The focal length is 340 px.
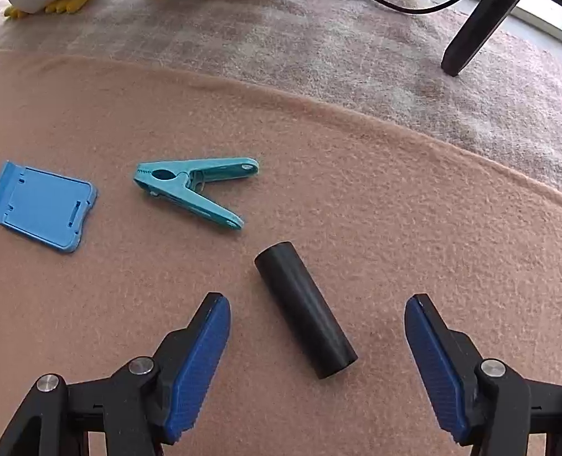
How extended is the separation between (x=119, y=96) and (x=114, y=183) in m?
0.059

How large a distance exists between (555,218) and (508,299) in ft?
0.189

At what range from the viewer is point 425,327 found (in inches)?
3.64

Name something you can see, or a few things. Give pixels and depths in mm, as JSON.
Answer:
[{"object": "teal clothes peg", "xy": [190, 189], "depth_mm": 143}, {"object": "blue phone stand", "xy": [41, 206], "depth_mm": 148}, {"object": "black cylinder", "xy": [304, 308], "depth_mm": 118}]

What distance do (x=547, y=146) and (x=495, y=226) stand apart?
0.076 meters

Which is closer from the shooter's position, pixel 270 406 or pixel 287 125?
pixel 270 406

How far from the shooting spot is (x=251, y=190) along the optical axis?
0.491ft

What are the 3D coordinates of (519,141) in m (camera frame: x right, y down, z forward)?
(0.134, -0.048, 0.155)

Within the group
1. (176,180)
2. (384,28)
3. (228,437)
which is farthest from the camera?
(384,28)

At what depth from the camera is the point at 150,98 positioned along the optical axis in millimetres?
172

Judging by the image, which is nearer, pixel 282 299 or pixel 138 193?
pixel 282 299

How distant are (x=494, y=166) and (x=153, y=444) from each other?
0.180 m

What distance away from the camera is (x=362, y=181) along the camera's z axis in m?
0.149

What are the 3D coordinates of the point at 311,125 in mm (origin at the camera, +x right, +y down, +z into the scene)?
(14, -49, 160)

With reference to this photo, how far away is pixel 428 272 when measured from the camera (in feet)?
0.436

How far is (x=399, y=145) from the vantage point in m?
0.154

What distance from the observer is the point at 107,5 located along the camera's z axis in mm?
217

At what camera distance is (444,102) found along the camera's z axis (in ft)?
0.541
